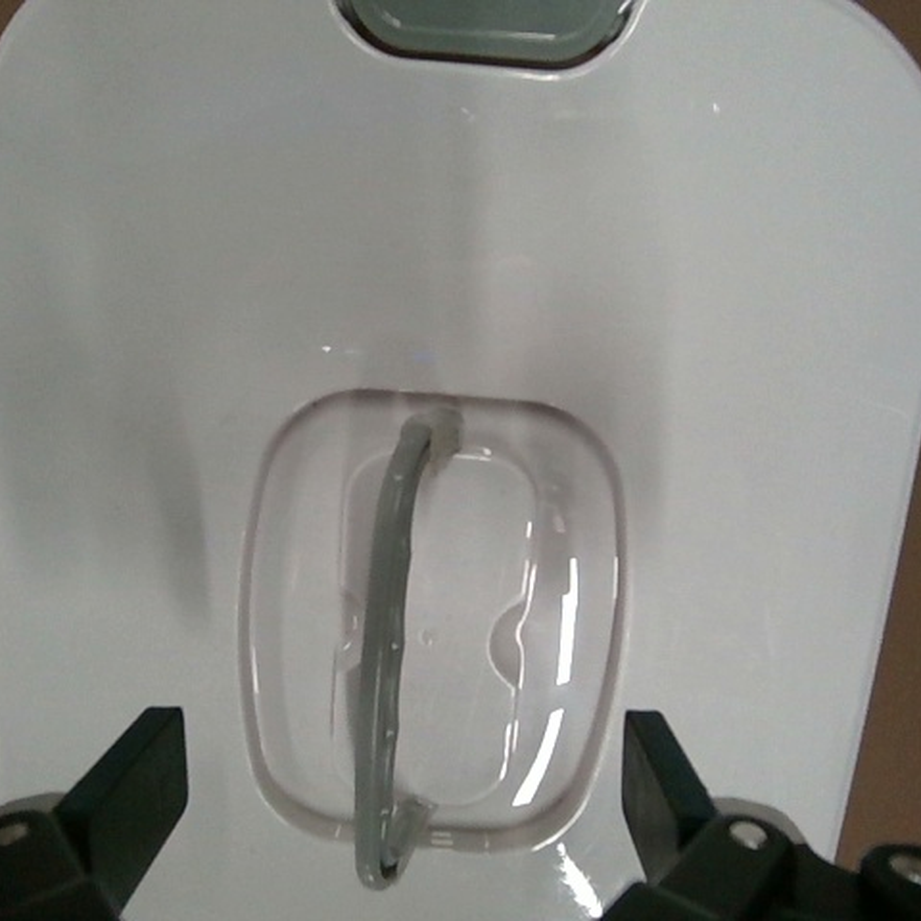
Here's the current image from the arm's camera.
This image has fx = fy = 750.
- Along the viewing direction, how far away is the handle?
A) 18 cm
B) 28 cm
- A)
- How far above or below the gripper's pointing line is the handle in the wrist camera image?
A) 7 cm up
B) 7 cm down
- A)
